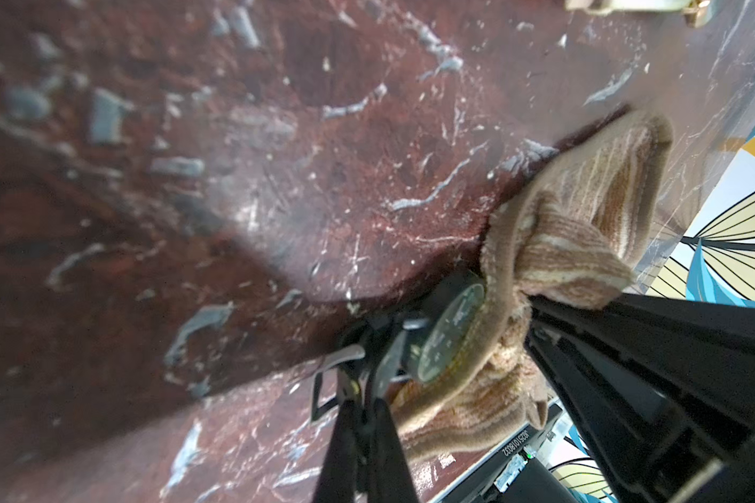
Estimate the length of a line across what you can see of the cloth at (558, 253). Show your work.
True size ≈ 15.6 cm
Edges: (452, 452), (634, 111)
Size in pixels = √((634 - 452)² + (452 - 111)²) = 387 px
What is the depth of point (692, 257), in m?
0.477
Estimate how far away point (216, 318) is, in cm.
7.8
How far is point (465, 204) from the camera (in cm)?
11.7
